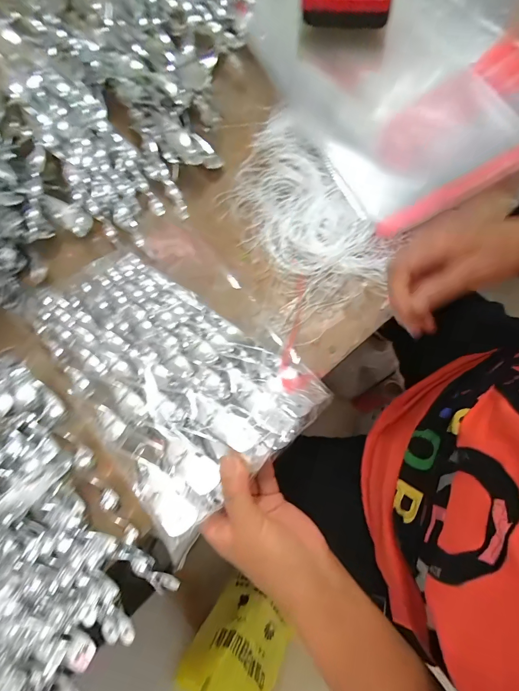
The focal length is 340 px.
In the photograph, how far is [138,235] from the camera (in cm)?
42.4

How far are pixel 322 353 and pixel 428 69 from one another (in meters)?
0.478

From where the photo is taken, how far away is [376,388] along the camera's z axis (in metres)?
1.012

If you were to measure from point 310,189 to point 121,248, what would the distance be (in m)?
0.241

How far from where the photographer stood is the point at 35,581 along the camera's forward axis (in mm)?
320

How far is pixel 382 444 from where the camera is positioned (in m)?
0.386

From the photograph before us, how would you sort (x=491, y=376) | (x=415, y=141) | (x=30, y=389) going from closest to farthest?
(x=491, y=376)
(x=30, y=389)
(x=415, y=141)

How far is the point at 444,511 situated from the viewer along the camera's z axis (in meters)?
0.263

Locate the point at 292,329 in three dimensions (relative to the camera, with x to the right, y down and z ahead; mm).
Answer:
(39, -18, 379)

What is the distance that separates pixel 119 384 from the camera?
12.24 inches

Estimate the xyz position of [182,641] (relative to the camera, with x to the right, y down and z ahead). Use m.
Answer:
(-0.167, 0.660, 0.747)

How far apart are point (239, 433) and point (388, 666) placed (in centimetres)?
18.7

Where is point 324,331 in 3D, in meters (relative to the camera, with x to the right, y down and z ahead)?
(0.074, -0.015, 0.373)

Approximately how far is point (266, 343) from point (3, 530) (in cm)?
30.5

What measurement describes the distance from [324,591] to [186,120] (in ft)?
1.723

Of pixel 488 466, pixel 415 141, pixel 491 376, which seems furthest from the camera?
pixel 415 141

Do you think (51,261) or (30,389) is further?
(51,261)

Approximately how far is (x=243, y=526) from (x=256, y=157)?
17.05 inches

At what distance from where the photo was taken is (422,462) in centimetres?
33.2

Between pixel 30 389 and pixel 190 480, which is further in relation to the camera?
pixel 30 389

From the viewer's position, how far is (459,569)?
219 millimetres

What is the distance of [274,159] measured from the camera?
17.64 inches

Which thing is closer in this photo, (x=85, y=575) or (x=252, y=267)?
(x=85, y=575)
